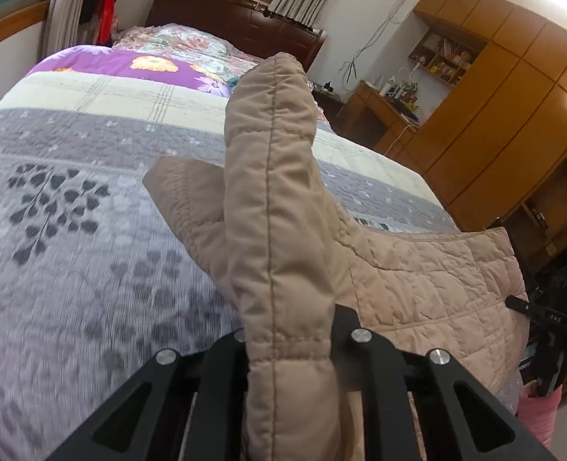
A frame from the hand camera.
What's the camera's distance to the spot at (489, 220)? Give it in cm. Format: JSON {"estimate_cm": 133.4}
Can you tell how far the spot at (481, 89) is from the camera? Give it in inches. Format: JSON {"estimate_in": 52.2}
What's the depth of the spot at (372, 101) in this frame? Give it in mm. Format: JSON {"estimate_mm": 2455}
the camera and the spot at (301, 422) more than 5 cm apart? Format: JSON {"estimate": true}
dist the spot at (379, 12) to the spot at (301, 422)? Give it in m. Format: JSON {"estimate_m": 3.320}
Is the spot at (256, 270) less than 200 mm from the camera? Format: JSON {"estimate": true}
